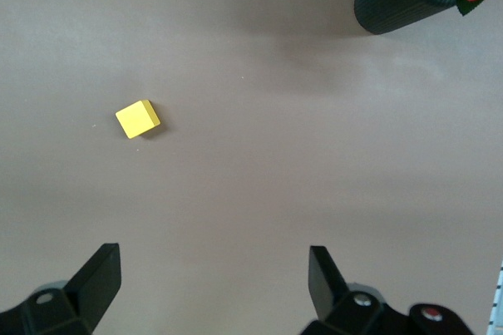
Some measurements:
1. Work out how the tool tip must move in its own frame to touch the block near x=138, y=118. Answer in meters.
Left by 0.153 m, up by 0.047 m, forward by 0.380 m
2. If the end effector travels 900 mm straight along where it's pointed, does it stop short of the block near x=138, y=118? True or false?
False
